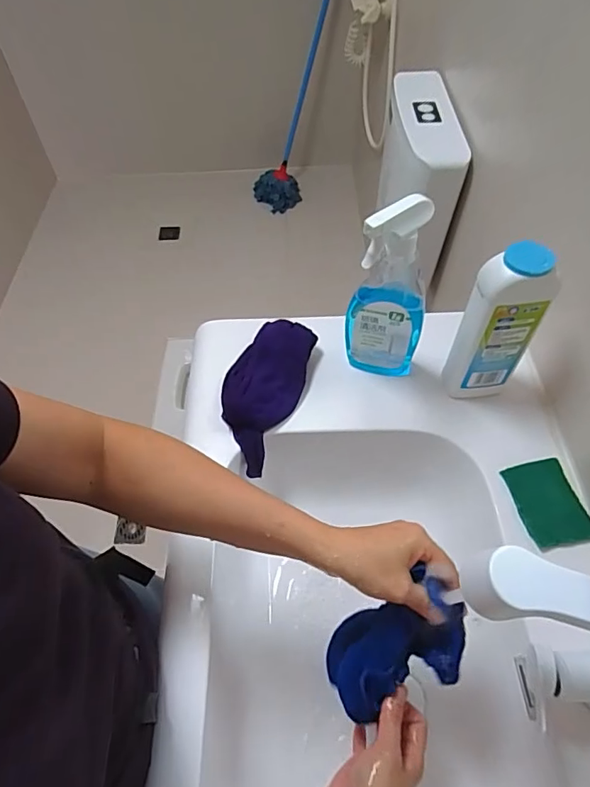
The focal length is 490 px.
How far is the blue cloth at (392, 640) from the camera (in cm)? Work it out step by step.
Edge pixels: (339, 698), (463, 602)
Real size: about 14.6 cm
Apparent size = sqrt((463 - 339)^2 + (698 - 602)^2) = 157 px
Depth = focal length * real size / apparent size = 490 * 14.6 / 157 = 45.6 cm
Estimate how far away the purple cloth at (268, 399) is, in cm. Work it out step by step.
Edge pixels: (316, 335), (245, 474)
Real size: about 21.5 cm
Apparent size = sqrt((316 - 245)^2 + (474 - 335)^2) = 156 px
Depth = focal length * real size / apparent size = 490 * 21.5 / 156 = 67.5 cm
